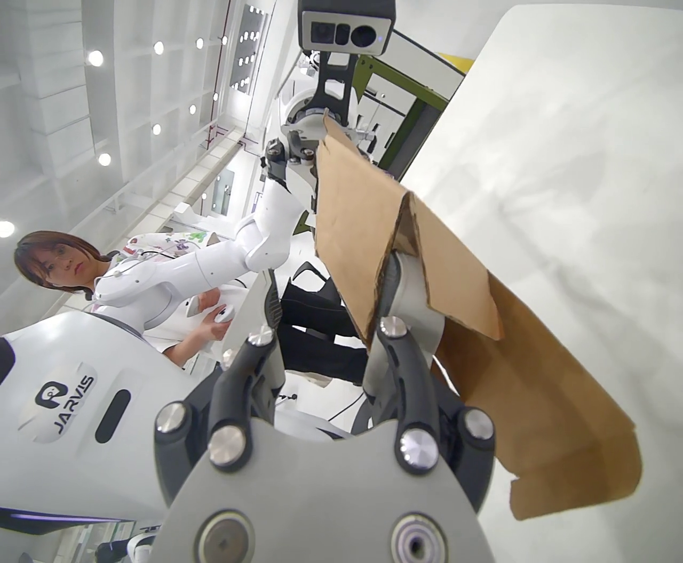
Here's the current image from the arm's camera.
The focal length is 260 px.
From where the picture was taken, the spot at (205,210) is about 600.7 centimeters away.
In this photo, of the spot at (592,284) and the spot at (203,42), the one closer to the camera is the spot at (592,284).
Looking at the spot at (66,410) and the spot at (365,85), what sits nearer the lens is the spot at (66,410).
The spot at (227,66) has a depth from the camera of 587.6 centimeters.
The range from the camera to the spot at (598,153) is 21.6 centimeters.
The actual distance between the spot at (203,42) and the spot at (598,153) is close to 759.3 centimeters.
